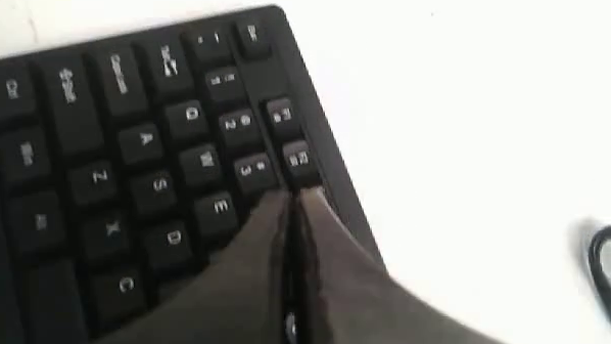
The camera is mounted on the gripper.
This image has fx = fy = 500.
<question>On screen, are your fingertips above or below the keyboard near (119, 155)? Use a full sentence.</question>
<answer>The fingertips appear below the keyboard near (119, 155) in the image.</answer>
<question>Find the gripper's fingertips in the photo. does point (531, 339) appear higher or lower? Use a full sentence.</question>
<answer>Point (531, 339) is lower in the photo.</answer>
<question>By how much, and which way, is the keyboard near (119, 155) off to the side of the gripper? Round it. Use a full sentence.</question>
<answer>The left/right gap between the gripper fingers and the keyboard near (119, 155) measures 6 cm left.</answer>
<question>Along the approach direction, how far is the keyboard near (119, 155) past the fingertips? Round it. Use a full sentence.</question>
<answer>Along where the gripper points, the separation between its tips and the keyboard near (119, 155) is 7 cm.</answer>
